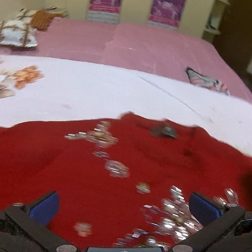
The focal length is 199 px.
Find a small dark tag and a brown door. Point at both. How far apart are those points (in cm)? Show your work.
Small dark tag: at (163, 132), depth ≈ 30.9 cm
Brown door: at (249, 10), depth ≈ 204.6 cm
Difference across the image ≈ 275.8 cm
Depth difference = 204.6 − 30.9 = 173.7 cm
Total distance = √(difference across the image² + depth difference²) = √(275.8² + 173.7²) = 325.9 cm
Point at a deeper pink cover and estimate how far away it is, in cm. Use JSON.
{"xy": [125, 42], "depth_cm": 119.7}
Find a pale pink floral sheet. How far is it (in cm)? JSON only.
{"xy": [61, 90], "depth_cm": 35.3}
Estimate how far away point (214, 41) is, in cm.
256.1
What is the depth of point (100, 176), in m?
0.237
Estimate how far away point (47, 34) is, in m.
1.341
